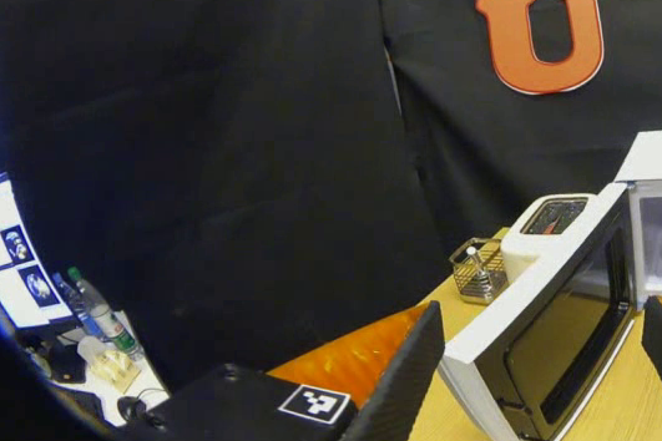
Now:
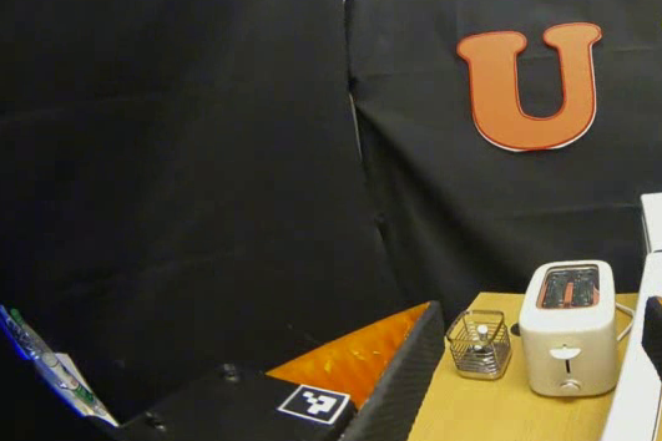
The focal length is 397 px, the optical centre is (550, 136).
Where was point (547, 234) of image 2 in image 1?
[564, 171]
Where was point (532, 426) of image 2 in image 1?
hidden
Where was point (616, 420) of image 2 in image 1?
[492, 302]
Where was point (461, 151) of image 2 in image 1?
[485, 97]
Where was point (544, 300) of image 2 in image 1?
[531, 228]
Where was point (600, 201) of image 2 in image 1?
[613, 140]
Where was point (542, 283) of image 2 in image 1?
[535, 213]
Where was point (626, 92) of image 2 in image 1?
[633, 36]
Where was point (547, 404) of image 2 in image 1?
hidden
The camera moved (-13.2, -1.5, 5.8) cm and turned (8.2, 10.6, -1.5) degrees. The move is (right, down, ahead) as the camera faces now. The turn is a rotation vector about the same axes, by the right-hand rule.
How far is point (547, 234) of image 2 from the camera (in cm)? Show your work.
In image 1: (564, 171)
Lens distortion: too large to triangulate
Estimated depth ≈ 81.2 cm
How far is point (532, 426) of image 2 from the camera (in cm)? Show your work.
In image 1: hidden, so can't triangulate
Estimated depth ≈ 36.9 cm
